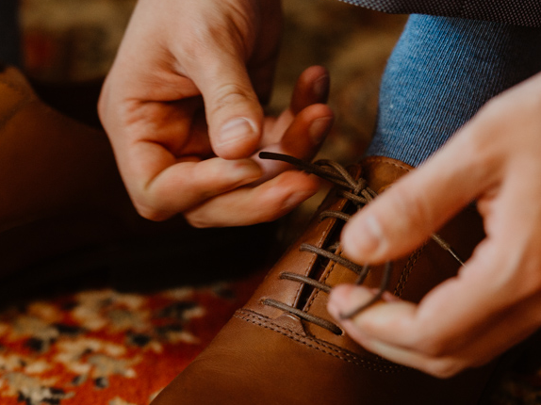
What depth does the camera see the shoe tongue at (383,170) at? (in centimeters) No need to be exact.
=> 41
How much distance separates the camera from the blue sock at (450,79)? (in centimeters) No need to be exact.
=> 43
